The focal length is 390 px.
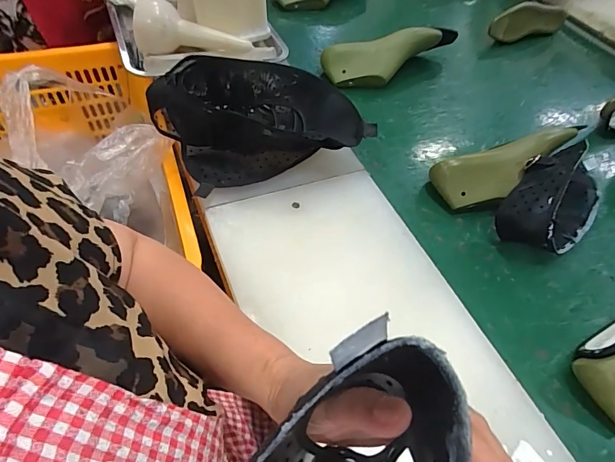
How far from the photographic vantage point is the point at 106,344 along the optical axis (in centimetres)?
22.3

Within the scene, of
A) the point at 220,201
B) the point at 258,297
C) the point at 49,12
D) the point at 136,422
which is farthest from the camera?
the point at 49,12

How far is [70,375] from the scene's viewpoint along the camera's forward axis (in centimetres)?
19.1

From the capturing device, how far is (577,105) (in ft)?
2.85

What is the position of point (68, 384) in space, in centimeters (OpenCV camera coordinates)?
(-11.5, 7.4, 19.1)

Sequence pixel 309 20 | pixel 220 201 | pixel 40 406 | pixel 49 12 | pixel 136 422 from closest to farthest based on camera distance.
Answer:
pixel 40 406, pixel 136 422, pixel 220 201, pixel 49 12, pixel 309 20

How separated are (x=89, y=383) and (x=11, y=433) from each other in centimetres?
3.7

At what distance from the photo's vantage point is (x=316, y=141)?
56.9cm

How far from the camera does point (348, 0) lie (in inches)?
43.09

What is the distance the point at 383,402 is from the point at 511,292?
44.4cm

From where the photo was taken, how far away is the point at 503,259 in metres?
0.58

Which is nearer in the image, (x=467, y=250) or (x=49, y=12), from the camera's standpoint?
(x=467, y=250)

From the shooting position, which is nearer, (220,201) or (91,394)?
(91,394)

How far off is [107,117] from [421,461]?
39.58 inches

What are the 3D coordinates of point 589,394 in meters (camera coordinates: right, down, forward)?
(0.328, 0.190, 0.460)

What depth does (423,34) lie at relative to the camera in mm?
815

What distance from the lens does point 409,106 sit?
31.60 inches

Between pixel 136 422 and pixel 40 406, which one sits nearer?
pixel 40 406

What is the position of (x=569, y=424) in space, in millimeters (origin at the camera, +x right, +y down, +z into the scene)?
(299, 220, 449)

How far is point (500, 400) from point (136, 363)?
1.182ft

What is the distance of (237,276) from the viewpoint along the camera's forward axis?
48.3 cm

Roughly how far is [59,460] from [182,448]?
0.07 meters

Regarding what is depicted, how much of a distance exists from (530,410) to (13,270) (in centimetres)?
45.8
